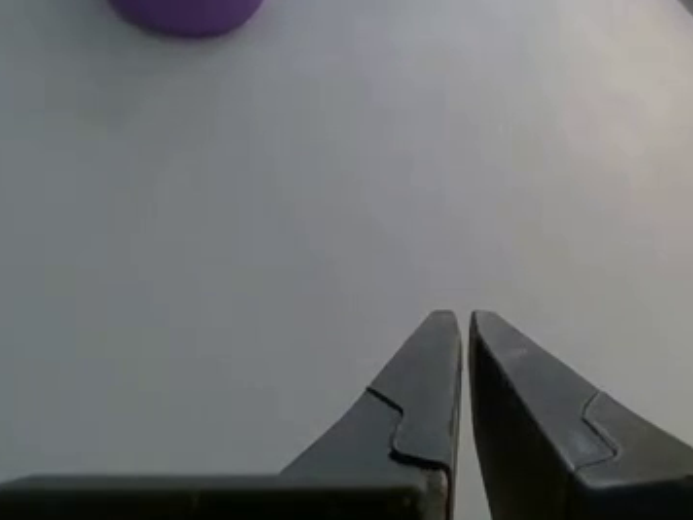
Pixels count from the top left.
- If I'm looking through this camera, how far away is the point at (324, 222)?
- roughly 272 mm
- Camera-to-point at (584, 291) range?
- roughly 278 mm
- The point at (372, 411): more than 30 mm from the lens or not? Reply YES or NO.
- YES
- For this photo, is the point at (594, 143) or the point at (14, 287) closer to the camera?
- the point at (14, 287)
